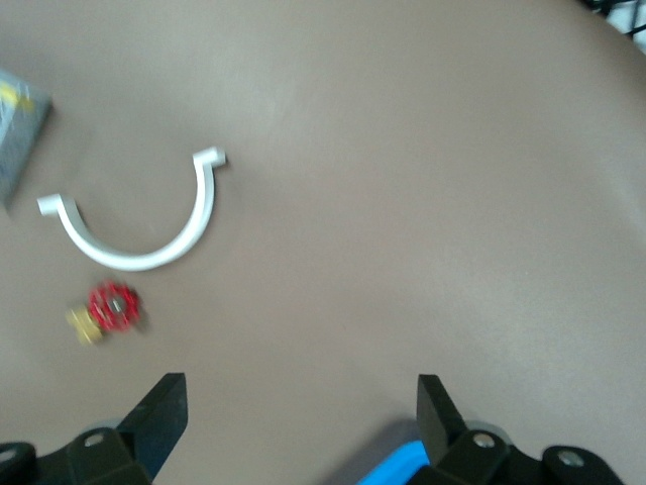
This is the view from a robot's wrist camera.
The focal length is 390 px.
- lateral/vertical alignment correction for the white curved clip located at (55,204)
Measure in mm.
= left 269, then up 85
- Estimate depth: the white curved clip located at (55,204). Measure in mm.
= 399
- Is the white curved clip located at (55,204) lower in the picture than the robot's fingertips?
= no
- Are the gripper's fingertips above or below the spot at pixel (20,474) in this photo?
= above
